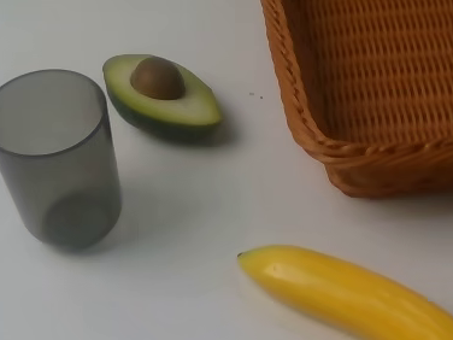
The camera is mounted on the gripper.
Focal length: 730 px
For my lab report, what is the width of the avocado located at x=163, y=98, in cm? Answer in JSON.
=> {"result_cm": 5}
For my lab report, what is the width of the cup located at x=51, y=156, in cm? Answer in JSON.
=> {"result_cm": 6}
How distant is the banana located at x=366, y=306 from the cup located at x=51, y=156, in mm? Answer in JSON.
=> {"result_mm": 186}
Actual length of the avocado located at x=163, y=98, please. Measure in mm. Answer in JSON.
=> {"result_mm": 88}
